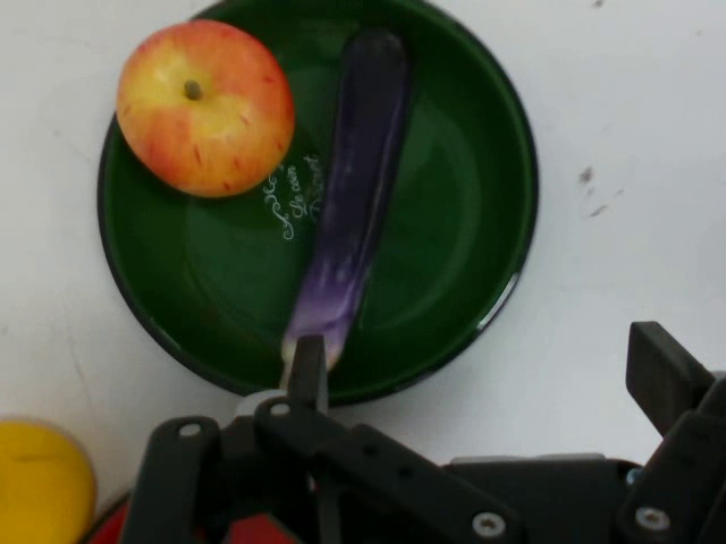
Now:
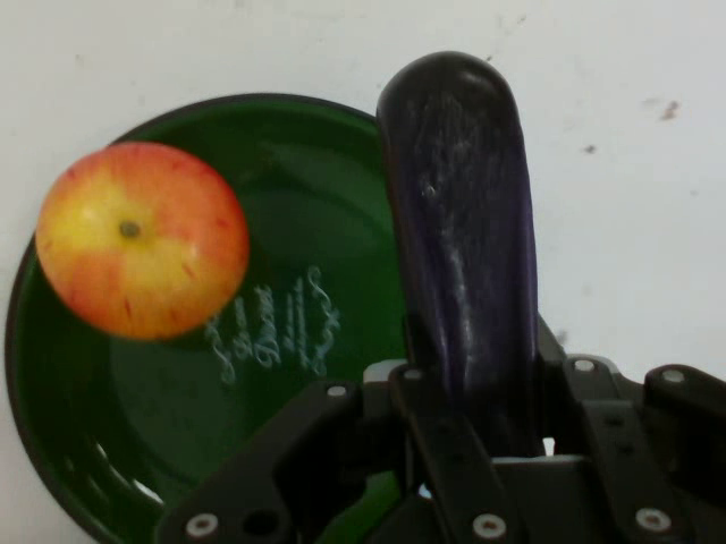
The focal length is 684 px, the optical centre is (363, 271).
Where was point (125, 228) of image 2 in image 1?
[189, 87]
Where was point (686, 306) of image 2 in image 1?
[705, 137]
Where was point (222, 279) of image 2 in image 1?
[274, 130]
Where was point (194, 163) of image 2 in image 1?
[242, 32]
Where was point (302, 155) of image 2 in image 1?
[336, 31]
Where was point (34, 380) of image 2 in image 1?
[125, 240]
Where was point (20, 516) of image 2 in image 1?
[123, 363]
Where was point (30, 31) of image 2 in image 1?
out of view
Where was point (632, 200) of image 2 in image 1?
[647, 44]
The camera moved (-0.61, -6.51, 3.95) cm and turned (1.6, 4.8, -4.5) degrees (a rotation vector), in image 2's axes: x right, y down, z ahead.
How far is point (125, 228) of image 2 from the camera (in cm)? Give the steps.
Match in image 1: (189, 87)
Lens distortion: small
Without the rotation = (189, 87) rotated by (-1.6, -4.8, 4.5) degrees = (143, 88)
Disparity in y = 88 - 228 = -140 px
Pixels from centre = 88 - 271 = -183 px
Depth = (focal length · move down - pixels from centre · move ahead) / disparity = (684 · (-6.51) - (-183) · 3.95) / (-140) = (-4452.84 - (-722.85)) / (-140) = -3729.99 / (-140) = 26.6 cm
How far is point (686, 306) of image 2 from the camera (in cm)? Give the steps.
Match in image 1: (705, 137)
Lens distortion: small
Without the rotation = (705, 137) rotated by (-1.6, -4.8, 4.5) degrees = (643, 185)
Disparity in y = 185 - 306 = -121 px
Pixels from centre = 185 - 271 = -86 px
Depth = (focal length · move down - pixels from centre · move ahead) / disparity = (684 · (-6.51) - (-86) · 3.95) / (-121) = (-4452.84 - (-339.7)) / (-121) = -4113.14 / (-121) = 34.0 cm
